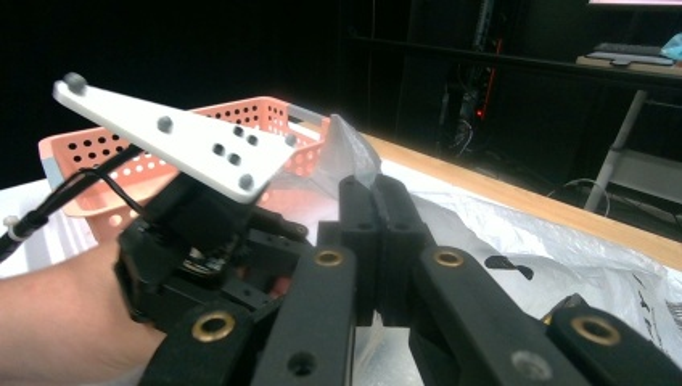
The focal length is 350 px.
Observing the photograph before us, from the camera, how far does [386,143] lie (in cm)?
64.0

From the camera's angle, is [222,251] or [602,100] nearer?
[222,251]

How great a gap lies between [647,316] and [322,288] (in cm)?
32.6

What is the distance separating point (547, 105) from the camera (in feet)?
5.238

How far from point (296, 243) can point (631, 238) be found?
1.338 ft

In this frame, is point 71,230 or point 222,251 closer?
point 222,251

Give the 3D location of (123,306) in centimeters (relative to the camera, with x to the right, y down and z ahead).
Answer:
(-9.5, 5.0, 15.2)

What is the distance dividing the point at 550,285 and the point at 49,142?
1.655 feet

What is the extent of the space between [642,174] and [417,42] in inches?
39.78

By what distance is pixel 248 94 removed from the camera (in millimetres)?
1245

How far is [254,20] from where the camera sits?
117.2cm

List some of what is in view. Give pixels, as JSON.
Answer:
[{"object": "bag", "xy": [354, 158]}]

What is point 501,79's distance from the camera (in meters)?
1.809

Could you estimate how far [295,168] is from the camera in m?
0.381

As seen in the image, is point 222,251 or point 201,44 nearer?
point 222,251

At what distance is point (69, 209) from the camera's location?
0.259 meters

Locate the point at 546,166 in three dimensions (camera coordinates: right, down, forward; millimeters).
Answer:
(979, -126, 1655)

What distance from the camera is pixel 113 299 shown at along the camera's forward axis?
5.99 inches
